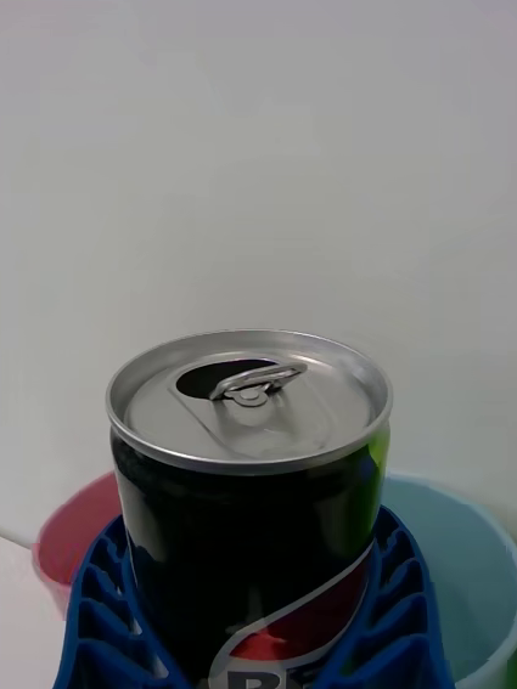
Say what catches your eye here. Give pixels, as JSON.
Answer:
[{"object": "can", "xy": [247, 507]}]

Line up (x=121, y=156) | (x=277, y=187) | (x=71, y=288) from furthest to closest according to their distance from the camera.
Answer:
1. (x=71, y=288)
2. (x=121, y=156)
3. (x=277, y=187)

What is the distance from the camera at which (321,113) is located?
278mm

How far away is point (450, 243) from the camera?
26.5cm

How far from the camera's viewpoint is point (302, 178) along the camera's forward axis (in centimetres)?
29.7

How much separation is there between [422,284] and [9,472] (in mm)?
623

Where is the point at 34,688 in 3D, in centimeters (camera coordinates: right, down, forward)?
(-23.0, 35.4, 47.5)

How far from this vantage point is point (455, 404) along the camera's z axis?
0.962 feet

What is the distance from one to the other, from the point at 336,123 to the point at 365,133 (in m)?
0.019

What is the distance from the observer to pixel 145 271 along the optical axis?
15.32 inches

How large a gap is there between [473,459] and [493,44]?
22.7 cm

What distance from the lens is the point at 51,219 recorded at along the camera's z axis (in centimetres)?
42.5

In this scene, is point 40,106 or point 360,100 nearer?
point 360,100

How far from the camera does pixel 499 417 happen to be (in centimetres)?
28.2

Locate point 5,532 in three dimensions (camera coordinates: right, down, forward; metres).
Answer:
(-0.407, 0.303, 0.749)

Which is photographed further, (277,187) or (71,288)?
(71,288)

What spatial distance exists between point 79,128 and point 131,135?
55 mm

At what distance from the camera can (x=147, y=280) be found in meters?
0.392
